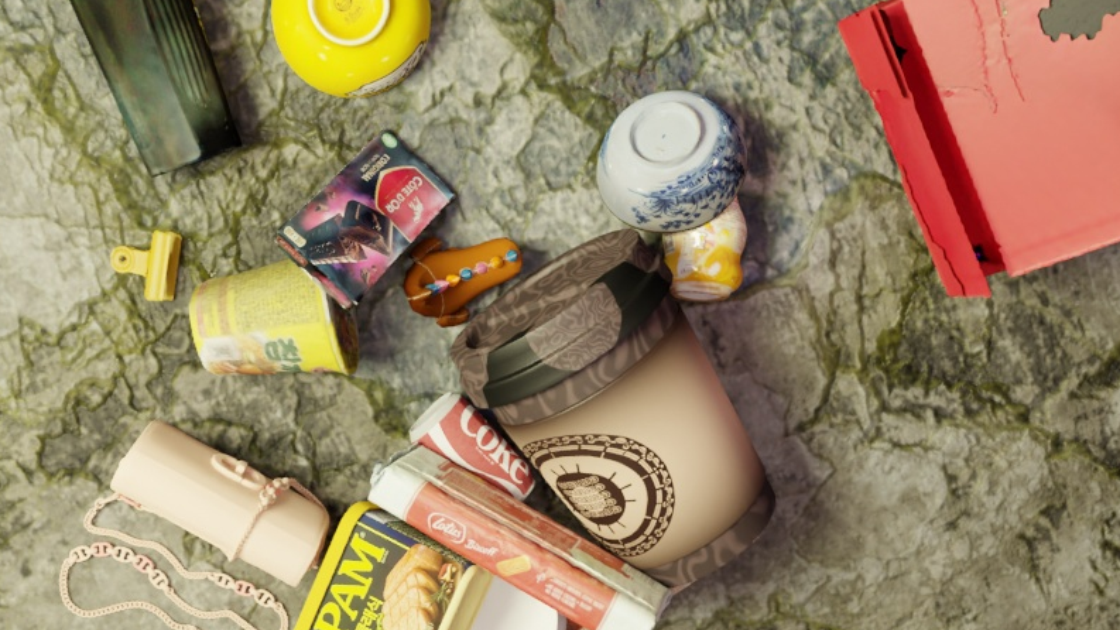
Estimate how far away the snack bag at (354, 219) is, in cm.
93.8
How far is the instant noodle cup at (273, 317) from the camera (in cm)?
95.9
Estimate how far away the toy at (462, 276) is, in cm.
95.7
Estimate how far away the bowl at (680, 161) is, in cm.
94.8
